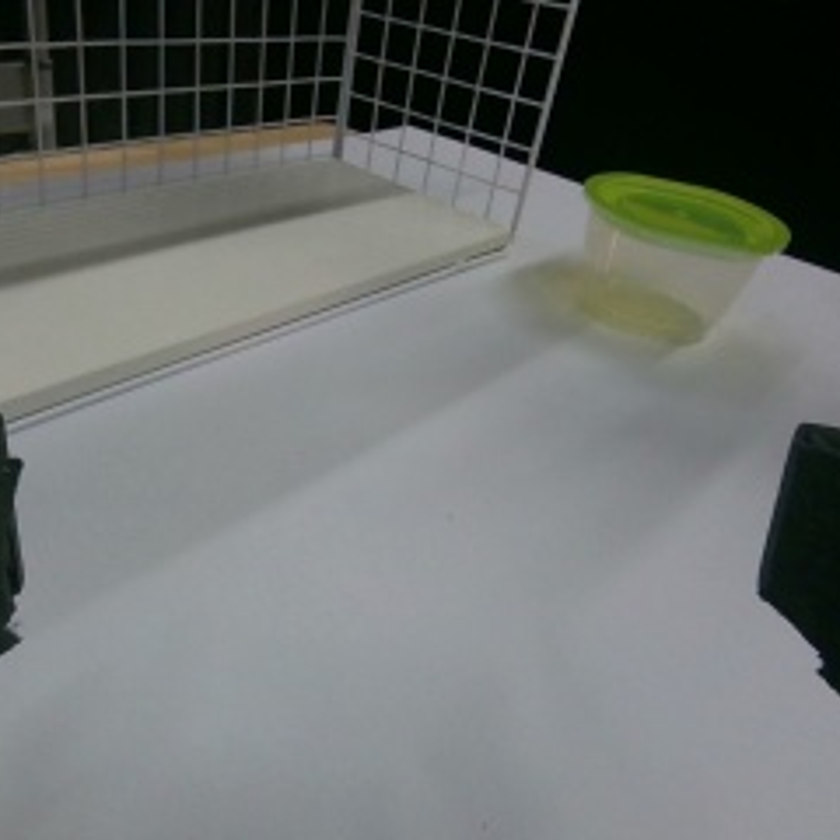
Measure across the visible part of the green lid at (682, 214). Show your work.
Actual span ≈ 10.2 cm
Edge pixels: (587, 195), (789, 236)
Span in the image = √((789 - 587)² + (236 - 195)²) = 206 px
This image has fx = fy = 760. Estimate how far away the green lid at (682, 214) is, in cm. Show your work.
Depth = focal length × actual span / span in the image = 760 × 10.2 / 206 = 37.6 cm
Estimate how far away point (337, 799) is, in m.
0.173
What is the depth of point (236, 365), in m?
0.326
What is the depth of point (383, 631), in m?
0.216
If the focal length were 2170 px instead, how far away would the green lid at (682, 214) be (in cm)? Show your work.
Depth = focal length × actual span / span in the image = 2170 × 10.2 / 206 = 107.4 cm
